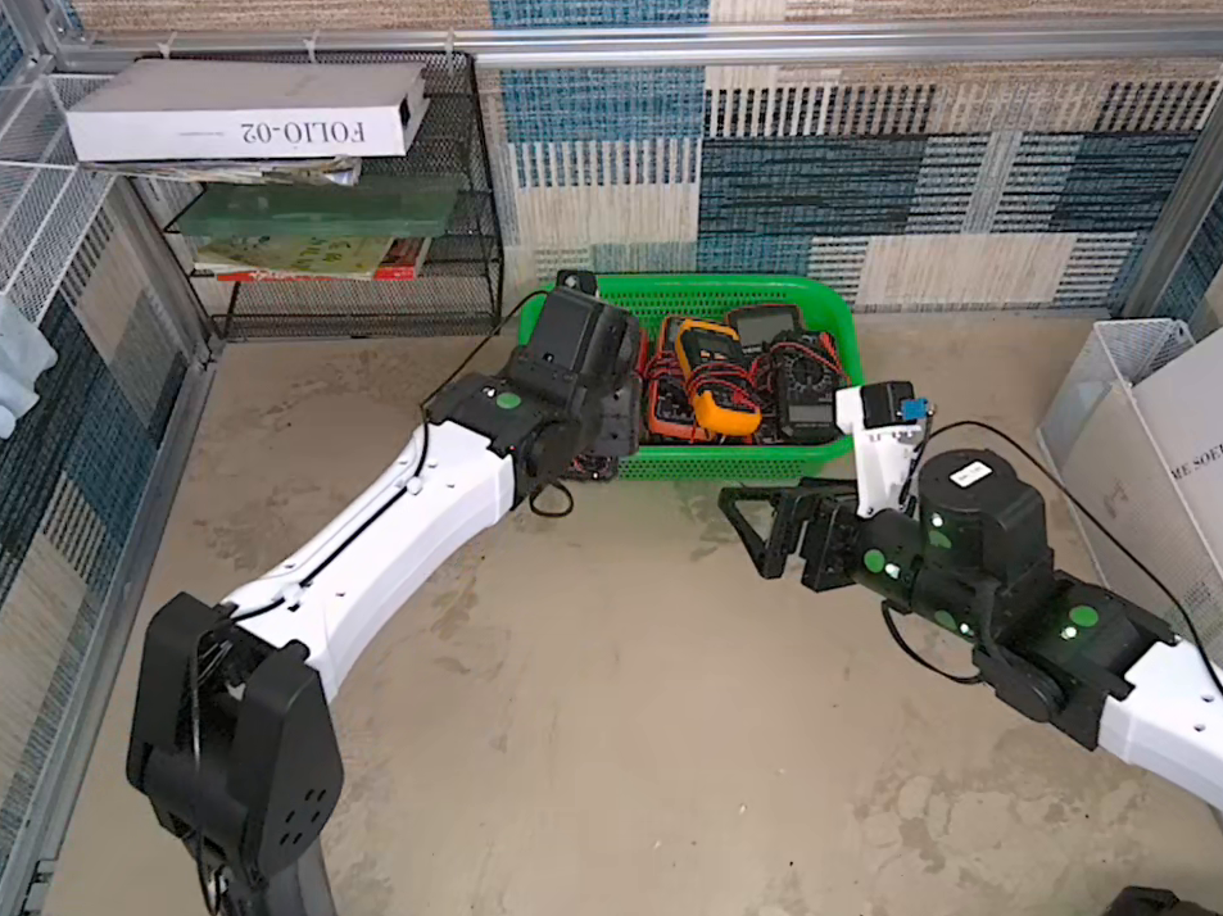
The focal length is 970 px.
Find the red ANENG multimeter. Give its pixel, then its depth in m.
(755, 326), 1.092 m
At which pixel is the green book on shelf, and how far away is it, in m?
(300, 227), 0.948 m
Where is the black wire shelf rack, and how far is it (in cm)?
(467, 277), 103.0 cm
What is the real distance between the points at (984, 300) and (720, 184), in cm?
40.2
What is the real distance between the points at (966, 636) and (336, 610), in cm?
38.2
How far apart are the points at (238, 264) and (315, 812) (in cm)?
65.2
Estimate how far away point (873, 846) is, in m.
0.841
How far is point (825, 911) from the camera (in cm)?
80.9
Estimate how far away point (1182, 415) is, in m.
0.925
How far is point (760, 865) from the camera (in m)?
0.833
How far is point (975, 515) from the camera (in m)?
0.556
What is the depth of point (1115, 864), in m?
0.829
